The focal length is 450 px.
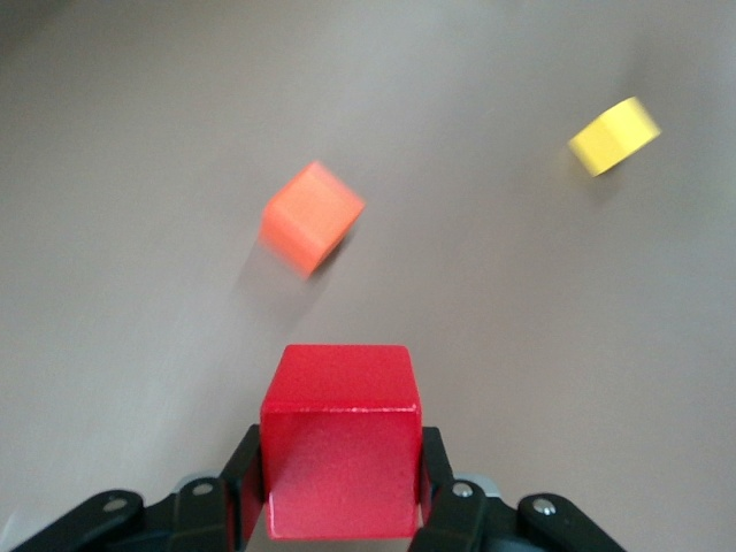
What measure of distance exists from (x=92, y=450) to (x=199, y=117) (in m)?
0.250

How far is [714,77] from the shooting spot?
627mm

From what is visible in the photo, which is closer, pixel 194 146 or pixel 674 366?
pixel 194 146

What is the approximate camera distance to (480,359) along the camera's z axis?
369mm

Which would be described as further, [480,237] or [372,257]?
[480,237]

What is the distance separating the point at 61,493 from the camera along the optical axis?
0.832 ft

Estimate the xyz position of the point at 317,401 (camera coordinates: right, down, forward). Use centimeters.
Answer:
(-1.6, 3.6, 13.4)

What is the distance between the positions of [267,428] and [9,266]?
0.252 m

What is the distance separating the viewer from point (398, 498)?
0.137m

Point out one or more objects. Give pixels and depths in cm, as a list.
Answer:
- red block (339, 397): 13.5 cm

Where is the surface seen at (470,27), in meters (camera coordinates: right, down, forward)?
(0.111, -0.282, 0.492)

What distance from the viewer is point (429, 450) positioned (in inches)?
5.50

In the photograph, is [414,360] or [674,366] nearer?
[414,360]

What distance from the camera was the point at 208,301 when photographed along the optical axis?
313 mm

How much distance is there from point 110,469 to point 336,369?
20.0 centimetres

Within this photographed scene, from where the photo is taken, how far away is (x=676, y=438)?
408 mm

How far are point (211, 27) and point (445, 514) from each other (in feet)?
1.384

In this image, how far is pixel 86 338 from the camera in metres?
0.282
